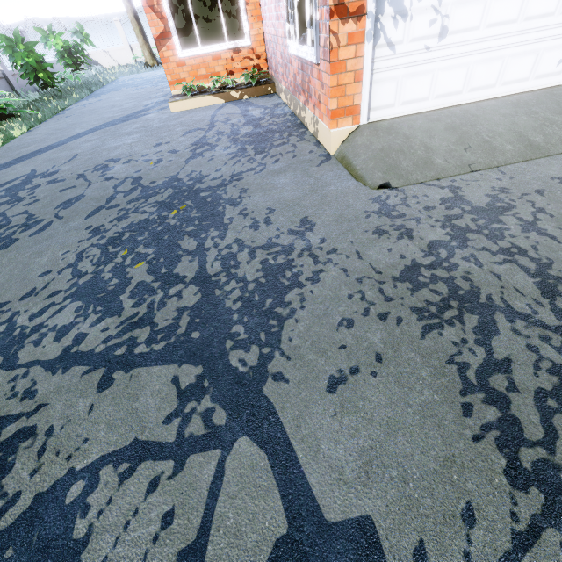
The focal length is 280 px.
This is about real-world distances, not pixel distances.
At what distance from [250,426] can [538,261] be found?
2.43 metres

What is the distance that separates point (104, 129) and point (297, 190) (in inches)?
263

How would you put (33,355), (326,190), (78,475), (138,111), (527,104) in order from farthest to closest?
(138,111)
(527,104)
(326,190)
(33,355)
(78,475)

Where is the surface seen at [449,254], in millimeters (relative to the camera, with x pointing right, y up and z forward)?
(1404, 224, 2346)

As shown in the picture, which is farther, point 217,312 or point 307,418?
point 217,312

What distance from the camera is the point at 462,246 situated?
2395mm

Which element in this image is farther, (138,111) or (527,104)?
(138,111)

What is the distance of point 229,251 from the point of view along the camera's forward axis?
9.07 ft

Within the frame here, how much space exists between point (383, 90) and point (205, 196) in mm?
2801

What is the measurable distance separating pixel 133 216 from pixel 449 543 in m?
3.99

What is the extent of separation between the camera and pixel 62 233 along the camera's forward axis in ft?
11.4

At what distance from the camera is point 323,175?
3.72 metres

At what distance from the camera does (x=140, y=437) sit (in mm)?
1600

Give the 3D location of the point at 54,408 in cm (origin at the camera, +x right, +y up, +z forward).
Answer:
(-145, -82, 180)

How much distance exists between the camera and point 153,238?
312 centimetres

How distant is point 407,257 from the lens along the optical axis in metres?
2.38

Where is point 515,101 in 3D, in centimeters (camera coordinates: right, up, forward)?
(325, 249, 390)

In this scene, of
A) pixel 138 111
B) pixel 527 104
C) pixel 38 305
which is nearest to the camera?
pixel 38 305

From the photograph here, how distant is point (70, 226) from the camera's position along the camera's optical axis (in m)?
3.59

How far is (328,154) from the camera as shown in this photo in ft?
13.7

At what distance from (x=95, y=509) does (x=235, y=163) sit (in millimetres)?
4235

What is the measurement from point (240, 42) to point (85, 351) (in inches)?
354

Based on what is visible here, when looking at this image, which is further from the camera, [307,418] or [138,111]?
[138,111]
